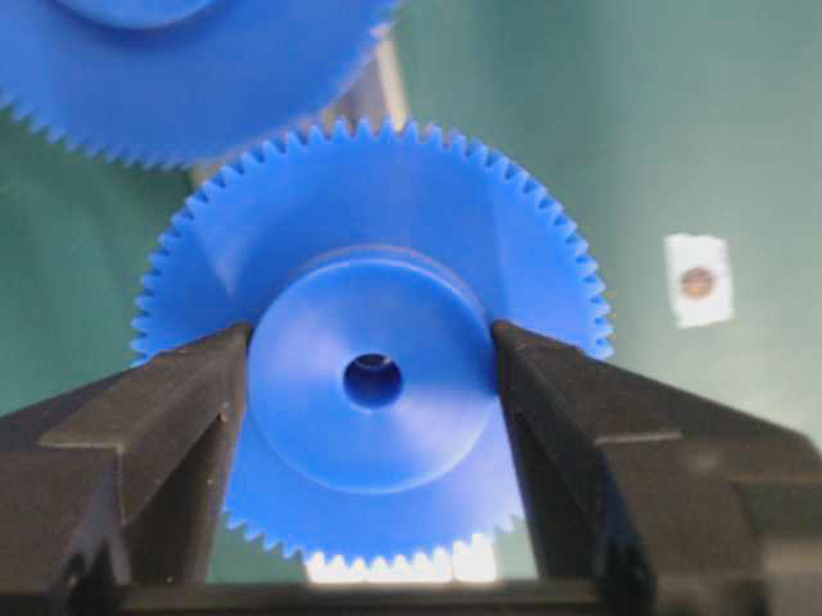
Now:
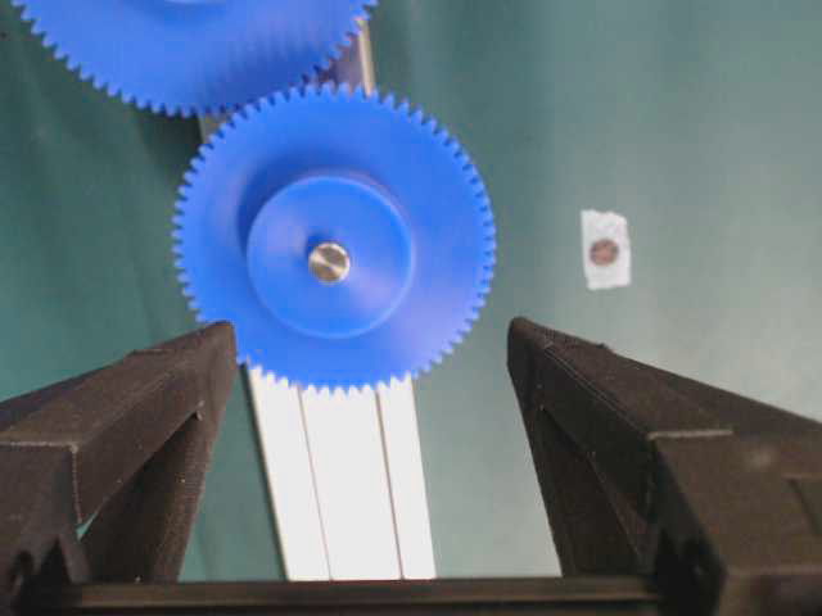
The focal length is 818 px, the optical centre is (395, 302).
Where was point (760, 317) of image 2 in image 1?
out of view
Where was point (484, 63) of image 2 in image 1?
[539, 64]
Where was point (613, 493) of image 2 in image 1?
on the gripper
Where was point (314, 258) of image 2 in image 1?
moved
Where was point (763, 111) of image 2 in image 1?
out of view
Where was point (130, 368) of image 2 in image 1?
on the gripper
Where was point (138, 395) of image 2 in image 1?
on the gripper
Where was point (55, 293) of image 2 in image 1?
[40, 376]
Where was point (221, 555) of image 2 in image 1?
out of view
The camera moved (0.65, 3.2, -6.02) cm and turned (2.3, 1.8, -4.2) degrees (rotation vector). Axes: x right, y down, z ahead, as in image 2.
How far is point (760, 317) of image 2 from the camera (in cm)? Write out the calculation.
In image 1: out of view, so can't triangulate
Depth: about 34.4 cm
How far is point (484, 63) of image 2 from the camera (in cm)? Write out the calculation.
In image 1: (539, 64)
Lens distortion: small
With the camera's turn undone = (539, 64) rotated by (-2.3, -1.8, 4.2) degrees = (527, 110)
Shift in y = 110 - 63 = 47 px
Pixels from centre = 110 - 302 = -192 px
Depth = (focal length * move down - pixels from centre * move ahead) / shift = (818 * 3.2 - (-192) * (-6.02)) / 47 = (2617.6 - 1155.84) / 47 = 1461.76 / 47 = 31.1 cm
